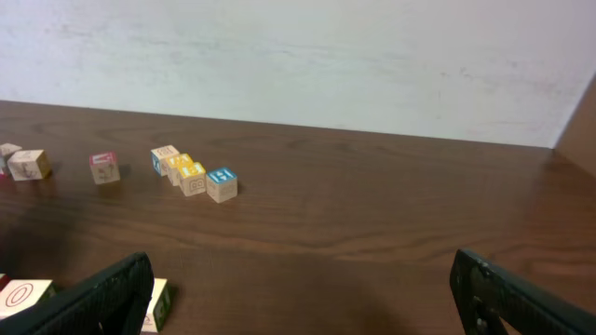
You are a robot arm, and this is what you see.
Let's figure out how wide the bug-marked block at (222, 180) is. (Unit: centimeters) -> 3.7 centimeters
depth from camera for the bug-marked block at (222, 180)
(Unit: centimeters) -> 37.7 centimeters
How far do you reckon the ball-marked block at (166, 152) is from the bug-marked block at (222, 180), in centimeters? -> 10.7 centimeters
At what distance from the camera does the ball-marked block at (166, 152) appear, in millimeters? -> 423 millimeters
